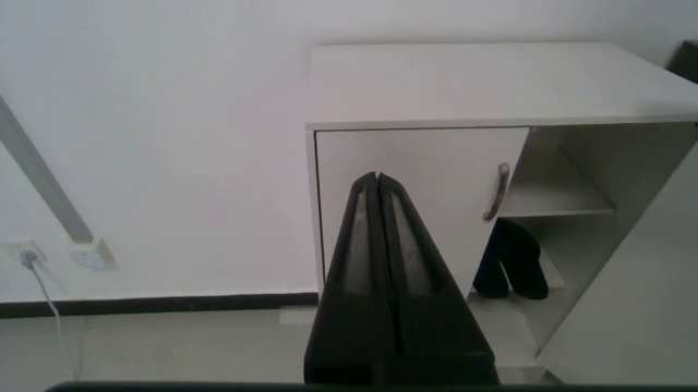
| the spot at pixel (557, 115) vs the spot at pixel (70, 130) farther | the spot at pixel (70, 130) |
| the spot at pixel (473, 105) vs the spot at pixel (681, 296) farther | the spot at pixel (681, 296) |
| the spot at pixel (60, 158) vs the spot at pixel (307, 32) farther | the spot at pixel (60, 158) |
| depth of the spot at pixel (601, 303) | 61.5 cm |
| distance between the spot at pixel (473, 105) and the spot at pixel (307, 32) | 31.6 cm |
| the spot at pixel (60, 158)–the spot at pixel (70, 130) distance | 7.7 cm |
